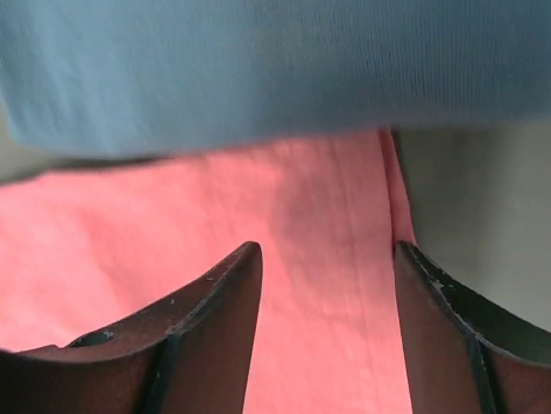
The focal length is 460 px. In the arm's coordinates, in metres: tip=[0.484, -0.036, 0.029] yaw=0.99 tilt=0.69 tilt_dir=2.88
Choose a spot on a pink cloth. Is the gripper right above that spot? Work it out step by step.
Pink cloth: pixel (68, 251)
Where the gripper would land: (334, 242)
Gap right in the picture ≈ -0.114 m
Gap up in the picture ≈ -0.015 m
Picture right, in the arm's axes = (cos(yaw), sin(yaw)) = (cos(0.99), sin(0.99)) = (0.549, 0.836)
Picture up, in the arm's axes = (-sin(yaw), cos(yaw)) = (-0.836, 0.549)
Move = gap right × picture right + gap up × picture up = -0.114 × (0.549, 0.836) + (-0.015) × (-0.836, 0.549) = (-0.050, -0.104) m
Target = tip + move = (0.484, -0.036) + (-0.050, -0.104) = (0.434, -0.140) m
Length of the move = √((-0.050)² + (-0.104)²) = 0.115 m
Lined up (within 0.02 m)? 0.115 ≥ 0.02, so no
